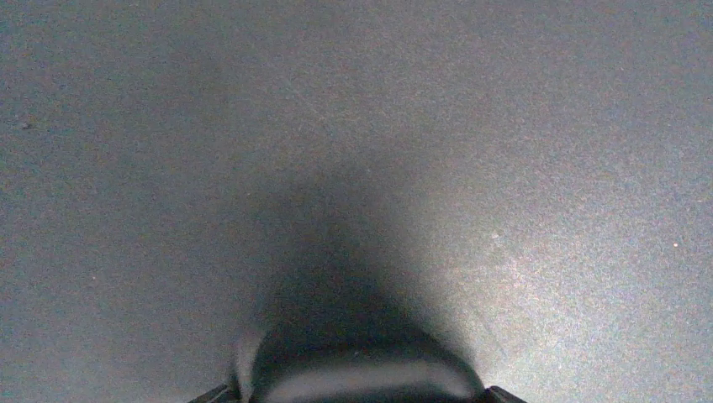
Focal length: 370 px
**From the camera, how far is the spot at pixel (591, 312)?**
Roughly 11.4 cm.

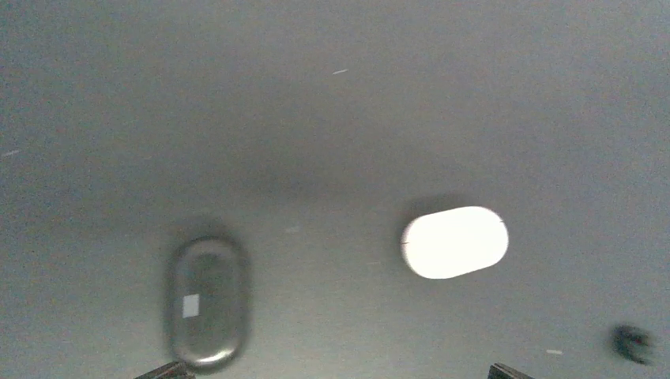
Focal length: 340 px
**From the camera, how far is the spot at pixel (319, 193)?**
Roughly 21.3 cm.

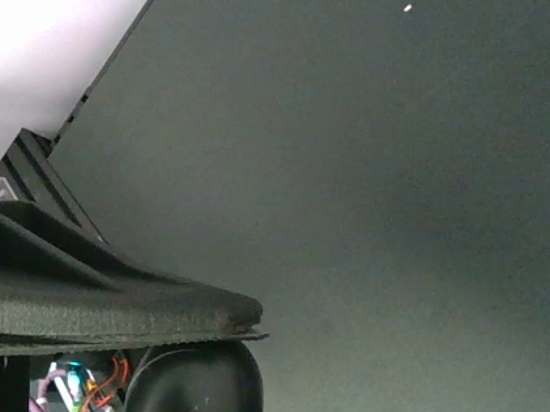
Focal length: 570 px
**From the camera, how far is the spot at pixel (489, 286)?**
Roughly 35.2 cm.

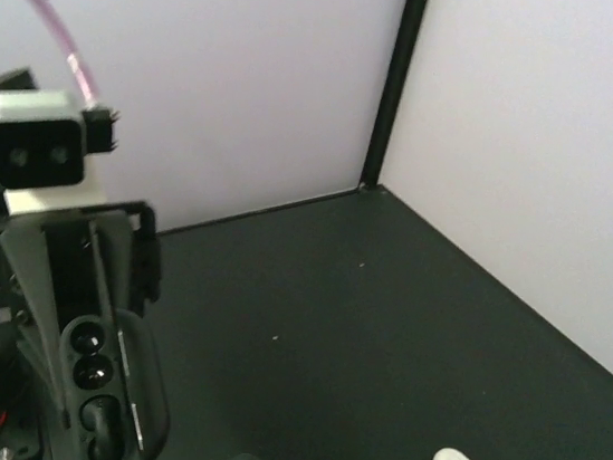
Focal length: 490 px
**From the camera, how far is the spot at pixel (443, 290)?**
Roughly 81.0 cm.

